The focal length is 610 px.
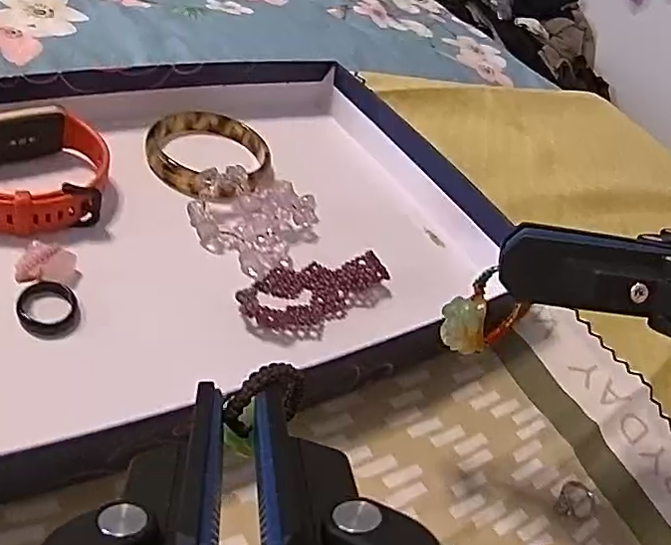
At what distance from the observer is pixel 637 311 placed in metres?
0.152

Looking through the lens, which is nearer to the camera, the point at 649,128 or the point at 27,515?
the point at 27,515

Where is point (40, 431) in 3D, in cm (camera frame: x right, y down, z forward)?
(-8.8, 5.0, 16.7)

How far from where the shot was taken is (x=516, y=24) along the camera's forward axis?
1.573 m

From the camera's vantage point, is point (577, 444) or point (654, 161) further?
point (654, 161)

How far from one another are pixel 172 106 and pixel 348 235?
0.378 feet

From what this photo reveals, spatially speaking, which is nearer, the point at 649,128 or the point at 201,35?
the point at 201,35

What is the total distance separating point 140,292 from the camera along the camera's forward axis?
0.723 feet

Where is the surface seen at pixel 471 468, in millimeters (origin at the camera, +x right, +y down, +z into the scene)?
(52, 72, 215)

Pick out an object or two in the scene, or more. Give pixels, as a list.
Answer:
- orange smartwatch (27, 180)
- green bead (267, 384)
- purple bead bracelet (312, 293)
- pink ring (47, 262)
- clear crystal bracelet (251, 221)
- black ring (47, 310)

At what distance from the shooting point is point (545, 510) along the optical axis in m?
0.211

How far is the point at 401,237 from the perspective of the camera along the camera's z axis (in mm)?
301

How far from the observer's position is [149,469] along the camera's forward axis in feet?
0.305

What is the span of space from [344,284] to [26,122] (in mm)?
154

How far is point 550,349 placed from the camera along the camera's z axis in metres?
0.279

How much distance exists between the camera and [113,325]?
0.674 feet

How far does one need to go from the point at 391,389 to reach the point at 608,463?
10.6cm

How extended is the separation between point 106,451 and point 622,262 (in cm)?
14.8
